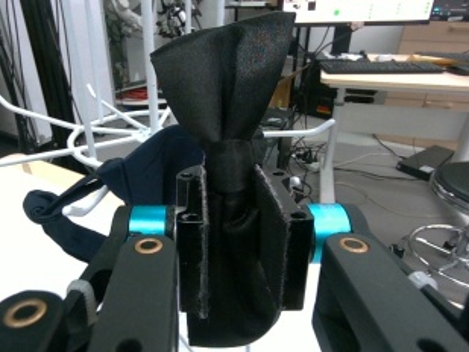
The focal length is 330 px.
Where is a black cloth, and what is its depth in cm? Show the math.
Pixel: (219, 66)
Edges: (207, 345), (223, 26)
Span in pixels = sqrt((223 - 207)^2 + (345 - 26)^2) = 319 px
Physical span ≈ 9.1 cm
Depth = focal length * physical span / span in pixels = 330 * 9.1 / 319 = 9.4 cm
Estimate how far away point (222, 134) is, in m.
0.10
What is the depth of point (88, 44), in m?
2.16
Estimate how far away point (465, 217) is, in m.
1.50
